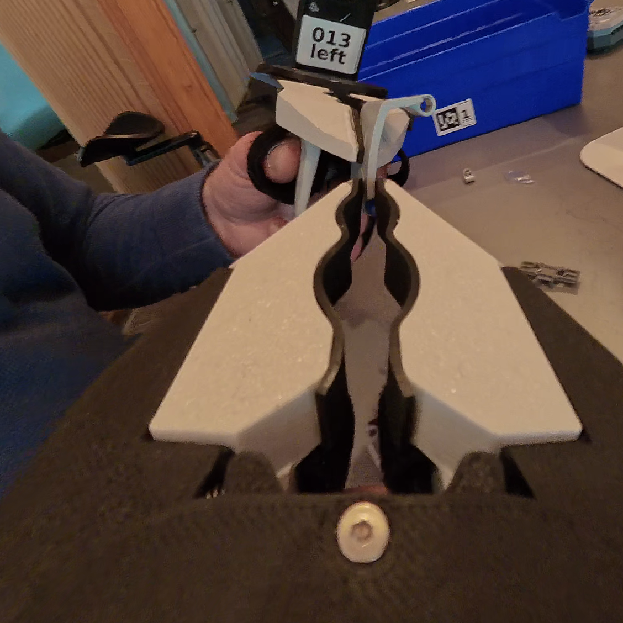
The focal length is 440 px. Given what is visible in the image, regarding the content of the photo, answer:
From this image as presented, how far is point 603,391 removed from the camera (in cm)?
6.8

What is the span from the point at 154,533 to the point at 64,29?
0.727 meters

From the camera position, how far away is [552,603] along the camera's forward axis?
4.8 cm

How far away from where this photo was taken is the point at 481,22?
0.493m

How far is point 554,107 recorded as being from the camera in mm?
396

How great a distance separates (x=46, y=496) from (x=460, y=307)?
0.067 m

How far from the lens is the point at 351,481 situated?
26.0cm

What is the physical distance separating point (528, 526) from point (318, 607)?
0.079ft

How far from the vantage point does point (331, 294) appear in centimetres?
10.3

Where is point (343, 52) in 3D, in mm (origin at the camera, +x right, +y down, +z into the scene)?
(21, -164, 254)

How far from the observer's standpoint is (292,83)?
21.4 centimetres

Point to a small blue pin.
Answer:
(369, 206)

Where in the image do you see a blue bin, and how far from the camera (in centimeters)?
[481,51], 35.2 centimeters

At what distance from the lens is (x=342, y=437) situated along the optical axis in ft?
0.904

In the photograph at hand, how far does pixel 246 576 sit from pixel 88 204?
0.420 metres

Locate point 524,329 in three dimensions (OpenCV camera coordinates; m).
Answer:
(0.039, 0.003, 0.078)
